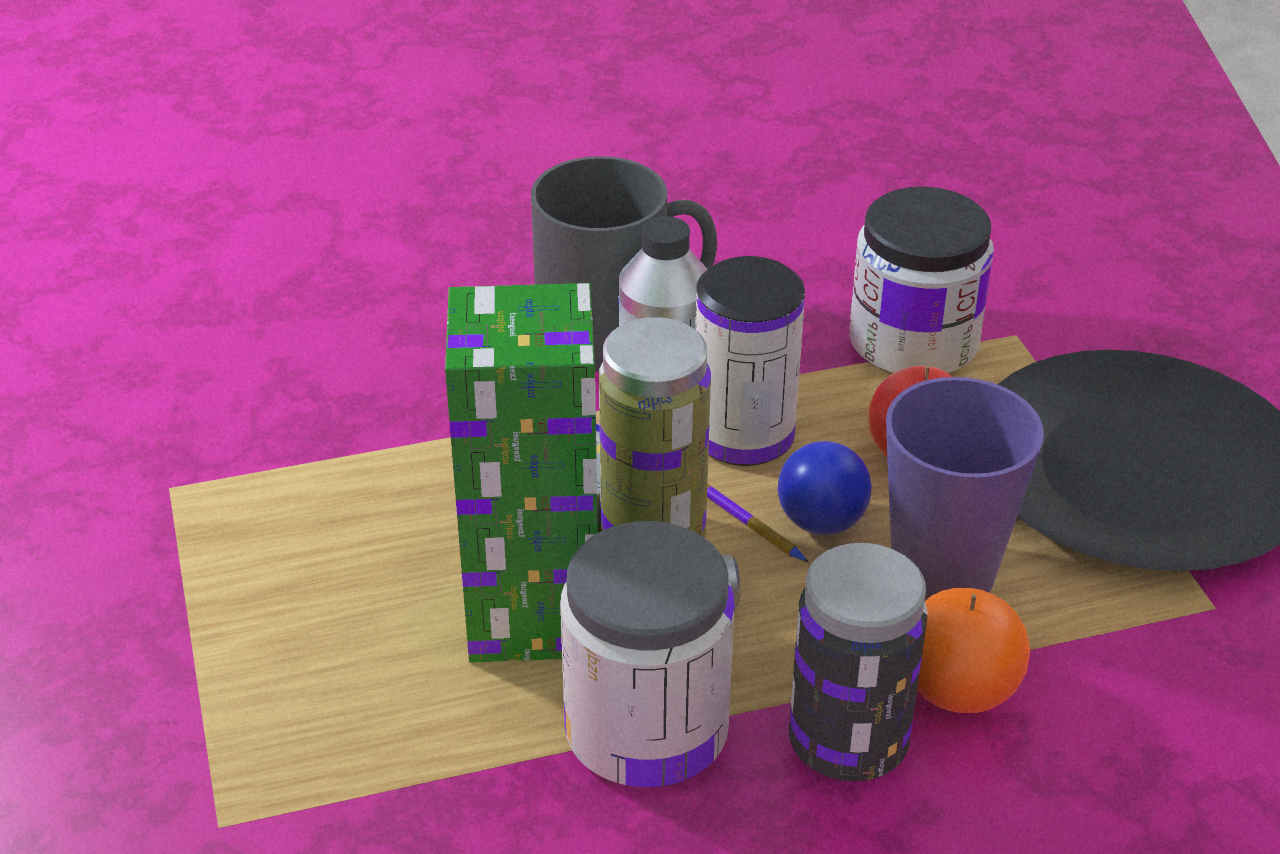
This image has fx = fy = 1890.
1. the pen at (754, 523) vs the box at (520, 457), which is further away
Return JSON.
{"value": "pen"}
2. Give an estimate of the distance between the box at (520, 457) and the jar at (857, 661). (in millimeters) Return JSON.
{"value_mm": 201}
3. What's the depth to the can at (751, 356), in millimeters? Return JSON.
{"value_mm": 1140}
